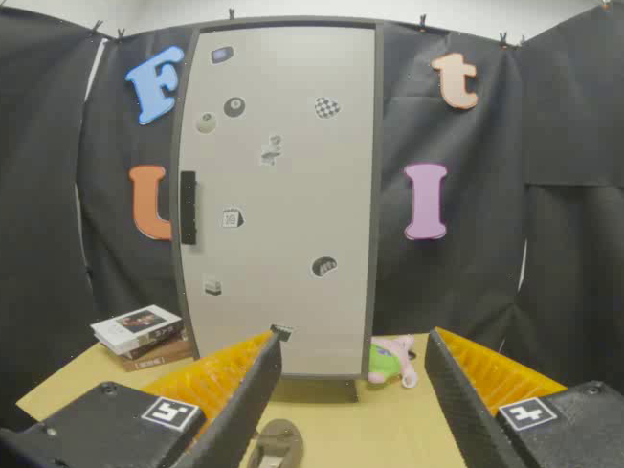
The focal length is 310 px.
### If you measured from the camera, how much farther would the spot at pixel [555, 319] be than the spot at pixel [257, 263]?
25.3cm

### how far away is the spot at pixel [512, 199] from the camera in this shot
101.1cm

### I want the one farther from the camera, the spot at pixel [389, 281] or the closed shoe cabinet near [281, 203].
the spot at pixel [389, 281]

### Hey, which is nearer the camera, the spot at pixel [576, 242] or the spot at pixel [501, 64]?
the spot at pixel [576, 242]

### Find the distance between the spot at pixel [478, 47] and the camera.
91.8cm

